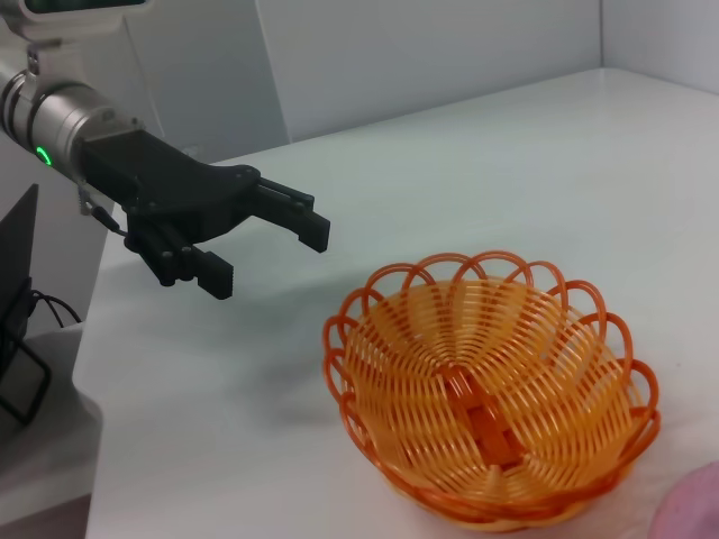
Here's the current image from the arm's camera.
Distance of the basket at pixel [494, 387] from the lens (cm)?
About 32.0 cm from the camera.
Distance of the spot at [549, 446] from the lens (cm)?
About 27.7 cm from the camera.
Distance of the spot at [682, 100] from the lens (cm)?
About 66.7 cm from the camera.
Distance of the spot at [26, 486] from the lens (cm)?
About 65.7 cm from the camera.
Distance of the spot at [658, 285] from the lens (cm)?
About 38.7 cm from the camera.
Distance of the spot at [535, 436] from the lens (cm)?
About 28.5 cm from the camera.
